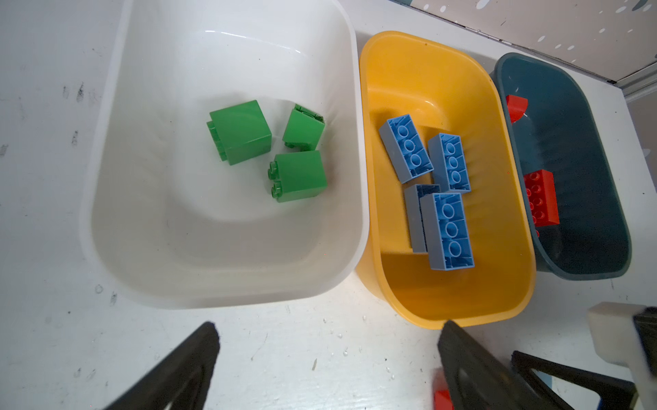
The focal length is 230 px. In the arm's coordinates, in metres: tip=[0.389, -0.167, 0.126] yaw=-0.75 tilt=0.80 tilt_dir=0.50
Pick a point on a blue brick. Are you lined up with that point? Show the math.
Blue brick: at (404, 147)
Spot straight below the gripper: (283, 301)
Error right in the image ≈ 0.115 m
Error up in the image ≈ 0.140 m
Image right, in the arm's axes = (cos(yaw), sin(yaw)) = (cos(-0.75), sin(-0.75)) = (0.732, -0.682)
Image up, in the arm's axes = (-sin(yaw), cos(yaw)) = (0.682, 0.732)
Move = error right × image right + error up × image up = 0.115 × (0.732, -0.682) + 0.140 × (0.682, 0.732) = (0.180, 0.024) m
New position = tip + move = (0.389, -0.167) + (0.180, 0.024) = (0.569, -0.143) m
Distance to move = √(0.180² + 0.024²) = 0.182 m
Lined up (within 0.02 m)? 0.182 ≥ 0.02, so no
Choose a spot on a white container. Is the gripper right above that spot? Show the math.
White container: at (188, 231)
Spot straight below the gripper: (283, 301)
Error right in the image ≈ -0.079 m
Error up in the image ≈ 0.052 m
Image right, in the arm's axes = (cos(yaw), sin(yaw)) = (cos(-0.75), sin(-0.75)) = (0.732, -0.682)
Image up, in the arm's axes = (-sin(yaw), cos(yaw)) = (0.682, 0.732)
Move = error right × image right + error up × image up = -0.079 × (0.732, -0.682) + 0.052 × (0.682, 0.732) = (-0.022, 0.092) m
New position = tip + move = (0.389, -0.167) + (-0.022, 0.092) = (0.367, -0.075) m
Distance to move = √((-0.022)² + 0.092²) = 0.095 m
Lined up (within 0.02 m)? 0.095 ≥ 0.02, so no
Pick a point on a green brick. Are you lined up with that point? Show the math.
Green brick: at (238, 127)
Spot straight below the gripper: (283, 301)
Error right in the image ≈ -0.047 m
Error up in the image ≈ 0.125 m
Image right, in the arm's axes = (cos(yaw), sin(yaw)) = (cos(-0.75), sin(-0.75)) = (0.732, -0.682)
Image up, in the arm's axes = (-sin(yaw), cos(yaw)) = (0.682, 0.732)
Move = error right × image right + error up × image up = -0.047 × (0.732, -0.682) + 0.125 × (0.682, 0.732) = (0.051, 0.124) m
New position = tip + move = (0.389, -0.167) + (0.051, 0.124) = (0.440, -0.043) m
Distance to move = √(0.051² + 0.124²) = 0.134 m
Lined up (within 0.02 m)? 0.134 ≥ 0.02, so no
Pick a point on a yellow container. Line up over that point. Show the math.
Yellow container: at (421, 79)
Spot straight below the gripper: (283, 301)
Error right in the image ≈ 0.141 m
Error up in the image ≈ 0.221 m
Image right, in the arm's axes = (cos(yaw), sin(yaw)) = (cos(-0.75), sin(-0.75)) = (0.732, -0.682)
Image up, in the arm's axes = (-sin(yaw), cos(yaw)) = (0.682, 0.732)
Move = error right × image right + error up × image up = 0.141 × (0.732, -0.682) + 0.221 × (0.682, 0.732) = (0.254, 0.066) m
New position = tip + move = (0.389, -0.167) + (0.254, 0.066) = (0.643, -0.101) m
Distance to move = √(0.254² + 0.066²) = 0.262 m
Lined up before the move (within 0.02 m)? 0.262 ≥ 0.02, so no
